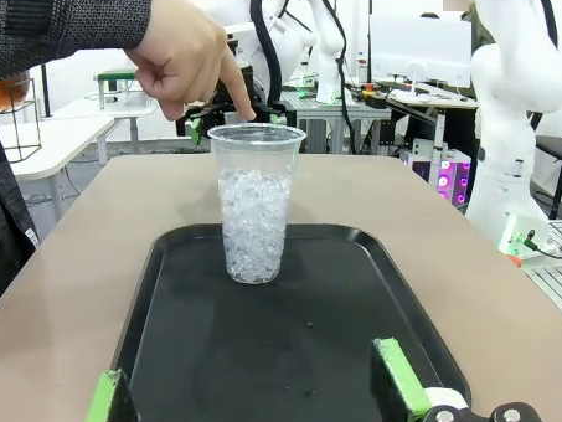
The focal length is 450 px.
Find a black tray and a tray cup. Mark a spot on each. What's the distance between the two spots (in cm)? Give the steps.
Black tray: pixel (251, 375), depth ≈ 33.6 cm
Tray cup: pixel (256, 154), depth ≈ 38.5 cm
Gap in the image plane ≈ 17.8 cm
Depth gap = 38.5 - 33.6 = 4.9 cm
Distance = sqrt(gap in the image plane^2 + depth gap^2) = sqrt(17.8^2 + 4.9^2) = 18.5 cm
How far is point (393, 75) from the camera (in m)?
2.45
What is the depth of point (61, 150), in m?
0.97
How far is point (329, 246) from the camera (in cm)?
52.5
